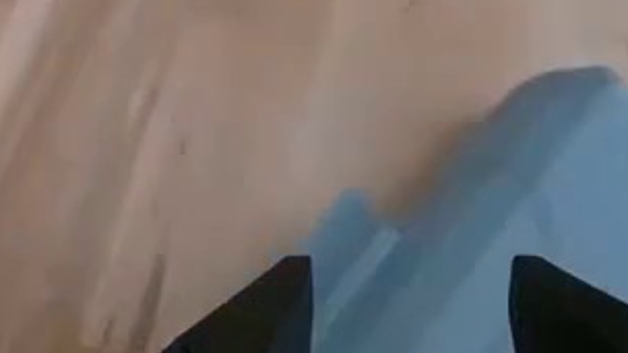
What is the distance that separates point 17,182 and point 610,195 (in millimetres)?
165

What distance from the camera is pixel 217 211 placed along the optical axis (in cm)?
19.6

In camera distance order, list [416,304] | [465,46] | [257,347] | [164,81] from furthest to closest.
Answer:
[465,46] > [164,81] > [416,304] > [257,347]

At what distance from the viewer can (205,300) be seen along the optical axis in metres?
0.19

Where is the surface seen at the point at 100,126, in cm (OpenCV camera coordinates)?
(-5.9, -1.4, 18.9)

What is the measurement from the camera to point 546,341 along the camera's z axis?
8.8 cm

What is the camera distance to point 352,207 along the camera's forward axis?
0.20m

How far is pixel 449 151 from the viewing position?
0.744 ft

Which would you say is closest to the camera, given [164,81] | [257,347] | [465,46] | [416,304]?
[257,347]

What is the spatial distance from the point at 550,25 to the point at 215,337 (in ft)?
0.72

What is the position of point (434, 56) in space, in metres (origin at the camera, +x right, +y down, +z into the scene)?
(0.043, -0.042, 0.232)

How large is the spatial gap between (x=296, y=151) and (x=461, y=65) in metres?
0.07

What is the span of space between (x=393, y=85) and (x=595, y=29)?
98 mm

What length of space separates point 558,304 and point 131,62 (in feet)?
0.48

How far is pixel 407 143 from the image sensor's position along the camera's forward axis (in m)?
0.22

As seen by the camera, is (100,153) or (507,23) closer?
(100,153)

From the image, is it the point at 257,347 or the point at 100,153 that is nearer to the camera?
the point at 257,347

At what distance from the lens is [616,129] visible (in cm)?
19.2

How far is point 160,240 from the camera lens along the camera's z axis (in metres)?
0.19

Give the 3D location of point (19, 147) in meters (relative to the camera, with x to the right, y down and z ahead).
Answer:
(-0.078, -0.008, 0.181)

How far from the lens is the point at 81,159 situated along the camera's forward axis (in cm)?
18.6

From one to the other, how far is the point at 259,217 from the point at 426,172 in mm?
60
